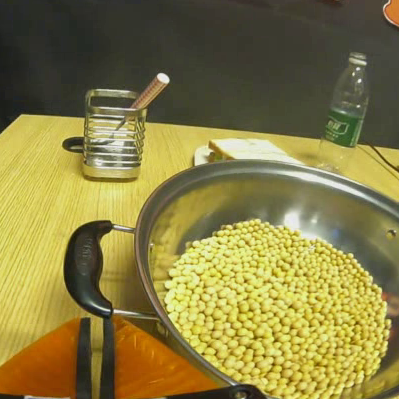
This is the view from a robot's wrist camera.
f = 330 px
Q1. Which one's nearer, the spot at (18,266) or the pot at (303,216)? Return JSON.
A1. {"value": "spot at (18,266)"}

Q2. How much further from the camera does the spot at (164,49) appear to be than the spot at (348,292)? I need it in m. Return JSON.
A2. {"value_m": 0.330}

Q3. How far is the spot at (313,83) beyond the spot at (202,36) as seen from the camera? I need it in m. Return JSON.
A3. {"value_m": 0.099}

Q4. How far away does the spot at (221,74) sit from the point where this was shot? I need it in m. Return JSON.
A4. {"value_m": 0.638}

